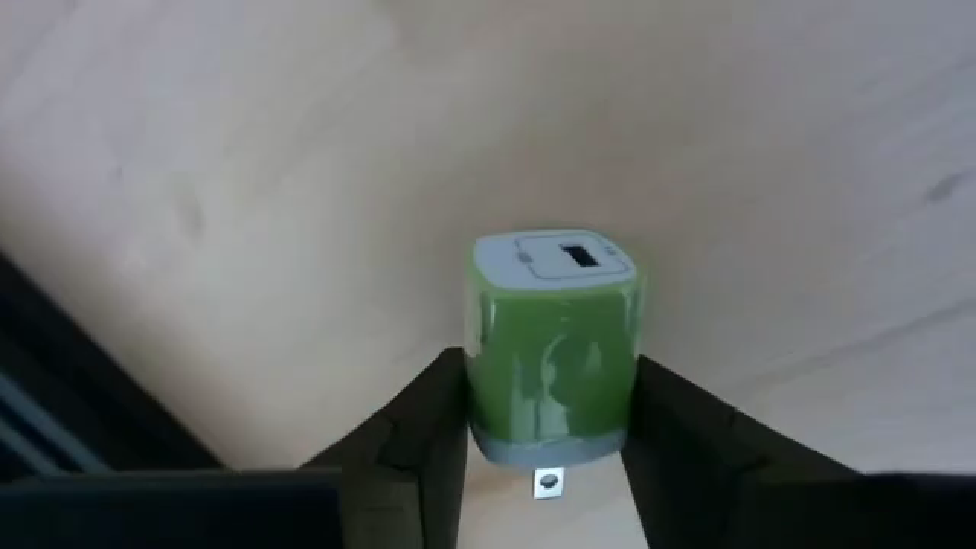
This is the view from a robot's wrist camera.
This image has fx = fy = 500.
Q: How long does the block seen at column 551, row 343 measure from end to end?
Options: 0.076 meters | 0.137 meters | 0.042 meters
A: 0.042 meters
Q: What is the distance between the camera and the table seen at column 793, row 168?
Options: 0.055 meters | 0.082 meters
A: 0.082 meters
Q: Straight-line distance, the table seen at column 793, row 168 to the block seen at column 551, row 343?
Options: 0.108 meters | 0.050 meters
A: 0.050 meters
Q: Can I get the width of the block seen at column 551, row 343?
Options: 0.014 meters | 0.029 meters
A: 0.029 meters
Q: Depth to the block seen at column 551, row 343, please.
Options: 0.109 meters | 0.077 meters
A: 0.077 meters
